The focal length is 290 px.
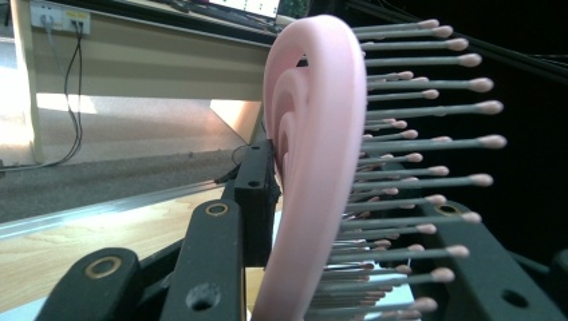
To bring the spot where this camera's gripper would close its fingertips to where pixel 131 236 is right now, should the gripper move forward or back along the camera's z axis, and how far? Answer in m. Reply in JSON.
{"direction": "forward", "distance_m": 0.256}

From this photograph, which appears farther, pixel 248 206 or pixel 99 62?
pixel 99 62

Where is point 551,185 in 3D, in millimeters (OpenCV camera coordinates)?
(870, 80, 940)

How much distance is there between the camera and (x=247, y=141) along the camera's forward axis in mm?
2007

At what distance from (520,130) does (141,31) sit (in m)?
1.490

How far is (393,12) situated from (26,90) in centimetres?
152.7

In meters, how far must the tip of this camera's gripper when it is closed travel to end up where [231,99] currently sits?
1.701

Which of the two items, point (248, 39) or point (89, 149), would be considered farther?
point (89, 149)

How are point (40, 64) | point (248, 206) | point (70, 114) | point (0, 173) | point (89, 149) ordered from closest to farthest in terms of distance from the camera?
point (248, 206) < point (40, 64) < point (0, 173) < point (70, 114) < point (89, 149)

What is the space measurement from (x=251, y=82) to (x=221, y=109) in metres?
0.511

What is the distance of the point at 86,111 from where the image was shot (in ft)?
5.643

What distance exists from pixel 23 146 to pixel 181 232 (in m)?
1.427

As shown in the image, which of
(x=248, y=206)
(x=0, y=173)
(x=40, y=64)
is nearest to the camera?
(x=248, y=206)

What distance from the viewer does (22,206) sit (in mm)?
1103

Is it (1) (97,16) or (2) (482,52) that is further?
(1) (97,16)

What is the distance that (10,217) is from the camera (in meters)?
1.059

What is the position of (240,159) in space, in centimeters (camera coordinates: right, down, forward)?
(-27.6, -0.7, 184.2)

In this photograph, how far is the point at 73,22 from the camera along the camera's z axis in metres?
1.067

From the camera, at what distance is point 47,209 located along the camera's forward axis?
1126mm

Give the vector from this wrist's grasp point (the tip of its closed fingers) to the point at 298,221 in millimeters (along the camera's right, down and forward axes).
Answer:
(-7, 3, -64)

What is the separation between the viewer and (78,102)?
1273mm

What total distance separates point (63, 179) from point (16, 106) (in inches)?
26.58

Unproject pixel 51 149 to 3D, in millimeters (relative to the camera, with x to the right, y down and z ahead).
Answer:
(-1115, -56, 1381)

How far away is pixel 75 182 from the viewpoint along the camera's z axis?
4.172ft

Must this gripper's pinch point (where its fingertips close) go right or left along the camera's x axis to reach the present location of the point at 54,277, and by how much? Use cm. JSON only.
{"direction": "left", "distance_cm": 24.7}

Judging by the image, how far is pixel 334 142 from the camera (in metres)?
0.048

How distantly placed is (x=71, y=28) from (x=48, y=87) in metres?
0.262
